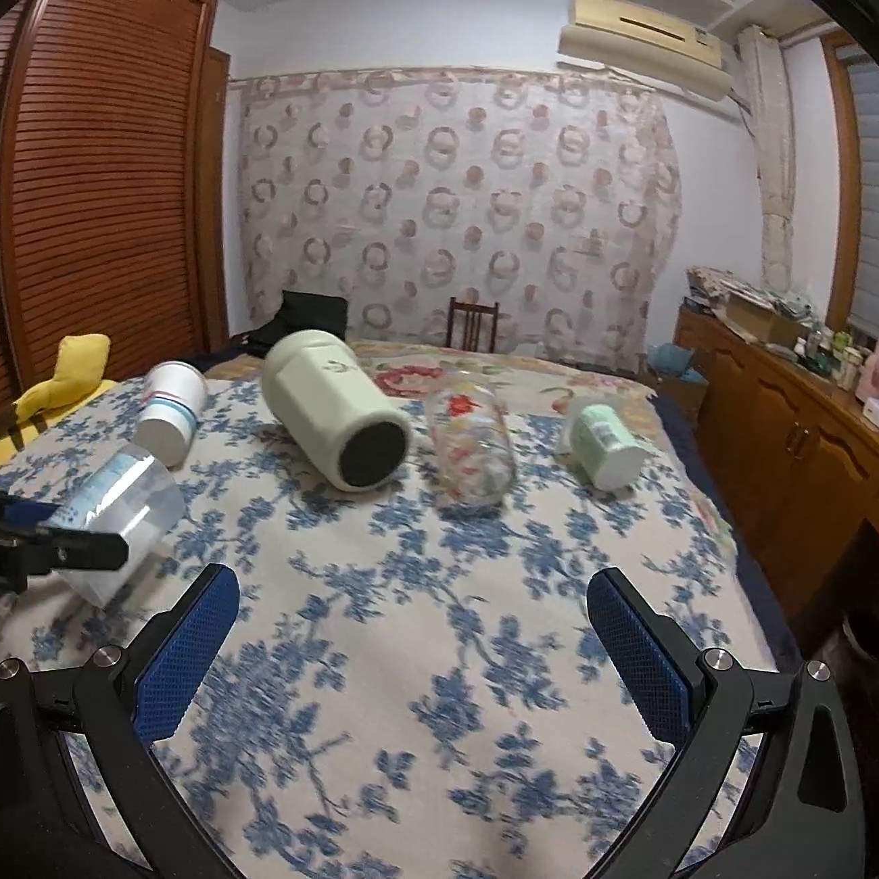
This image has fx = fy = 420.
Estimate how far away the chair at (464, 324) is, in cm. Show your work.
Actual size ≈ 26.4 cm
Opposite edges: (446, 322), (497, 329)
Apparent size = √((497 − 446)² + (329 − 322)²) = 51 px
Distance = focal length × actual size / apparent size = 420 × 26.4 / 51 = 217.4 cm
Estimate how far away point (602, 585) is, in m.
0.101
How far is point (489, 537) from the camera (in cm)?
26.9
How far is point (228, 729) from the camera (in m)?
0.144
